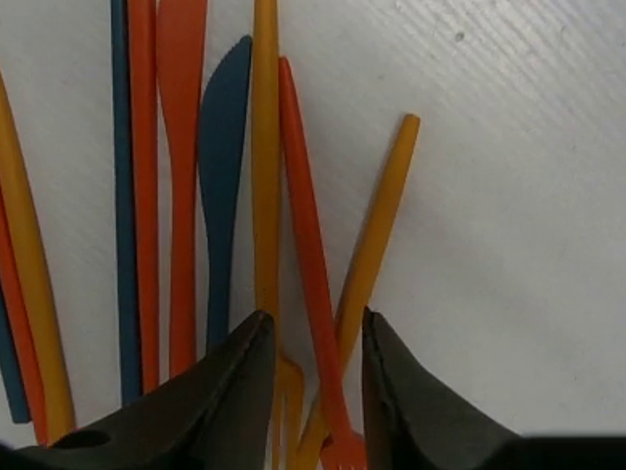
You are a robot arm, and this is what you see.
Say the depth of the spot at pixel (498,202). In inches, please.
7.9 in, roughly.

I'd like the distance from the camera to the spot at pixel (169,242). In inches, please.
Close to 8.3 in.

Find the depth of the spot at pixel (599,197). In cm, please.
I'd say 19.9 cm.

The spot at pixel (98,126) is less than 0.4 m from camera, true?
Yes.

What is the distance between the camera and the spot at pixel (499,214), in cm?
Roughly 20.2 cm.

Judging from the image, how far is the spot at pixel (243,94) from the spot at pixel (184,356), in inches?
roughly 3.6 in

